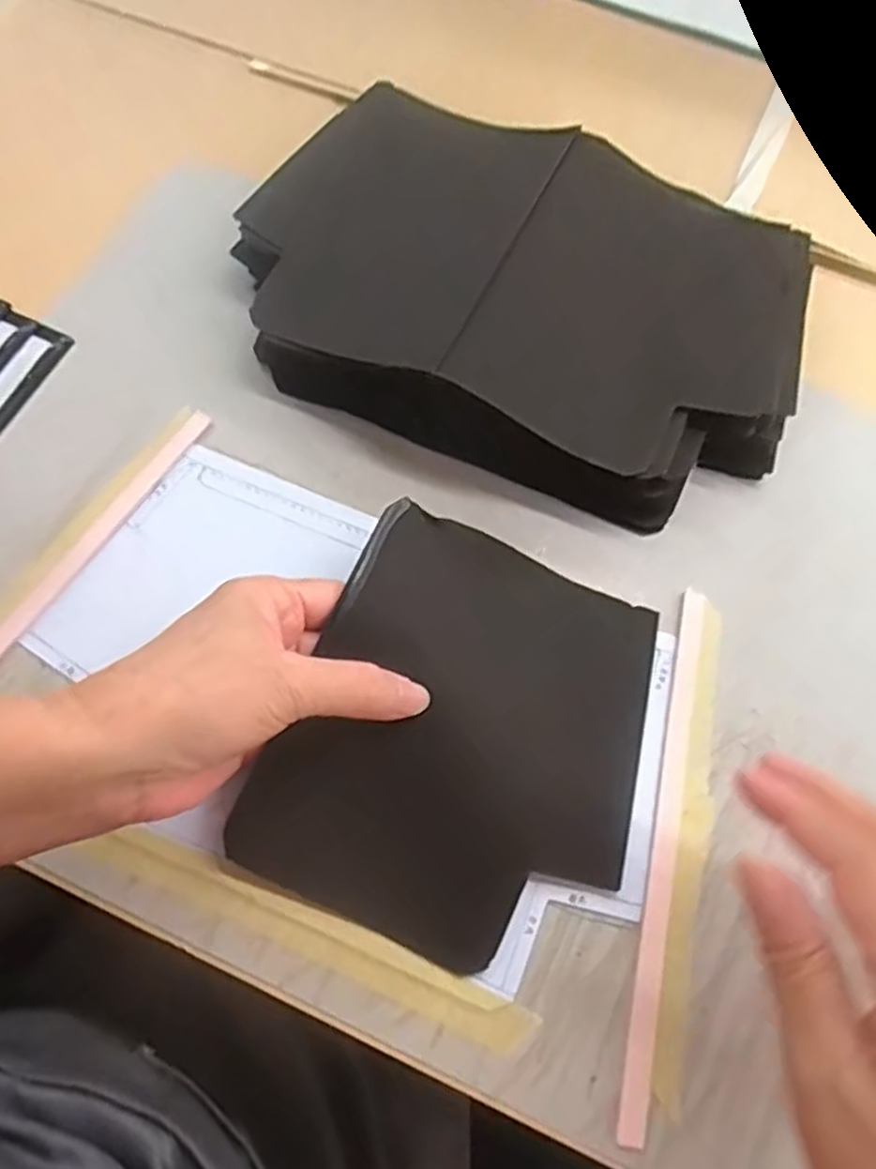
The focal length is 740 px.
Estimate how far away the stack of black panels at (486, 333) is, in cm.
37.6
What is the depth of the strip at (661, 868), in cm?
30.7
